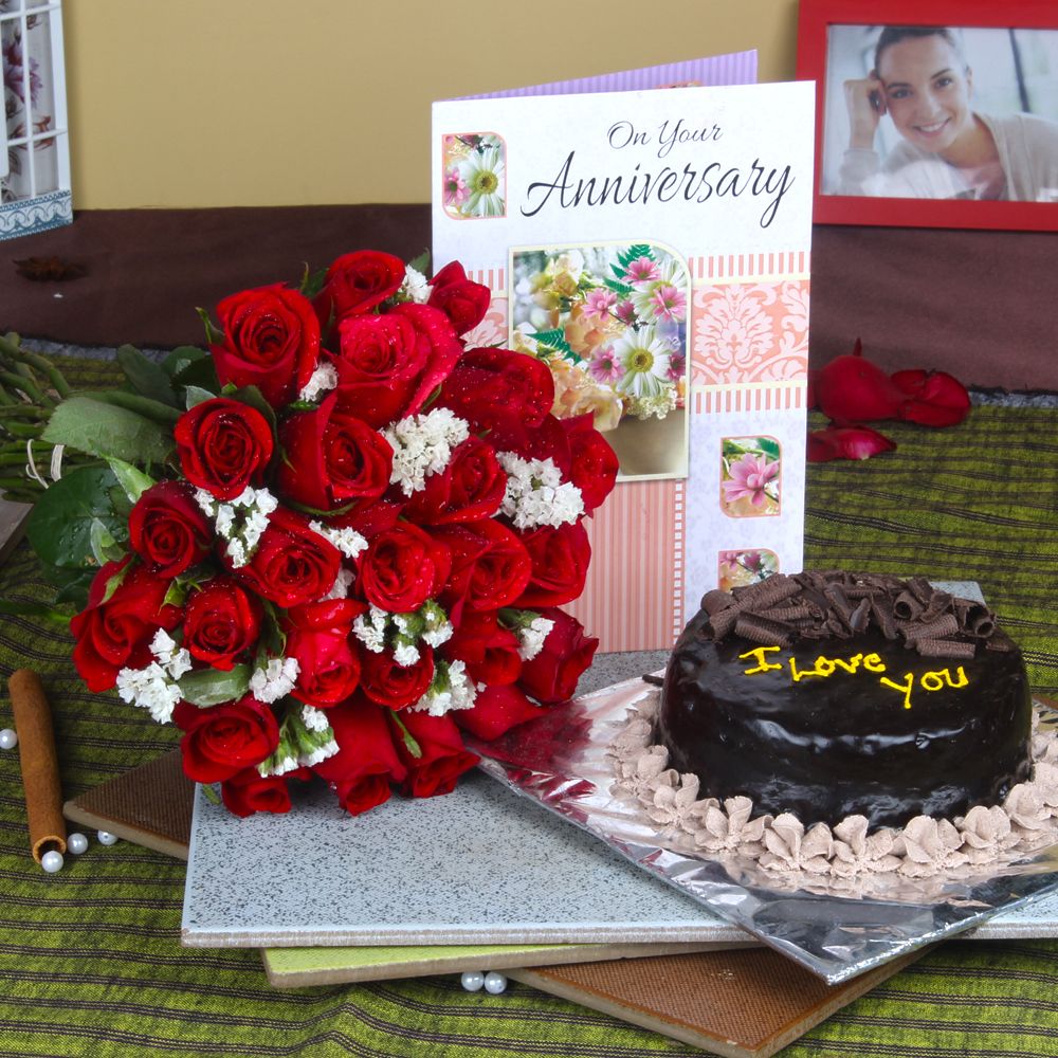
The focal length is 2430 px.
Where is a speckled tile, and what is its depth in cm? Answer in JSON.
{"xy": [427, 872], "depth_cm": 88.3}
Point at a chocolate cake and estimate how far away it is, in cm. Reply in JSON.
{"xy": [849, 698], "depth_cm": 87.2}
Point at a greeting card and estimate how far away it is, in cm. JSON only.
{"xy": [653, 313], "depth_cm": 104.2}
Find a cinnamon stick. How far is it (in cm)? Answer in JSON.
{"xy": [37, 764], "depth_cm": 97.9}
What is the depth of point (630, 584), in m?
1.070
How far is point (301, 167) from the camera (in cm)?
152.7
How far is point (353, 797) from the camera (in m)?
0.919
